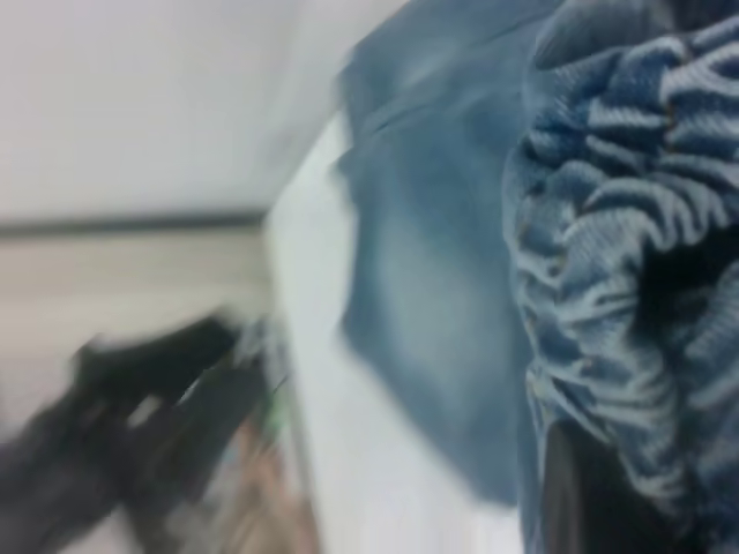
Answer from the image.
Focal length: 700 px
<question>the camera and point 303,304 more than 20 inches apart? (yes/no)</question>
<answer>yes</answer>
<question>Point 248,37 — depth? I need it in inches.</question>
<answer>The camera is 21.0 inches from point 248,37.</answer>
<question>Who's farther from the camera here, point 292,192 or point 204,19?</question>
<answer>My answer is point 292,192.</answer>
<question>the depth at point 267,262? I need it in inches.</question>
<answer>Estimated at 40.2 inches.</answer>
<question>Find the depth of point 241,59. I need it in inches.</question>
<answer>Approximately 22.4 inches.</answer>
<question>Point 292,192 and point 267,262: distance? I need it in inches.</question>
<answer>Roughly 7.6 inches in a straight line.</answer>
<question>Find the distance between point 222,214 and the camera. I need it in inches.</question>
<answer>Point 222,214 sits about 39.6 inches away.</answer>
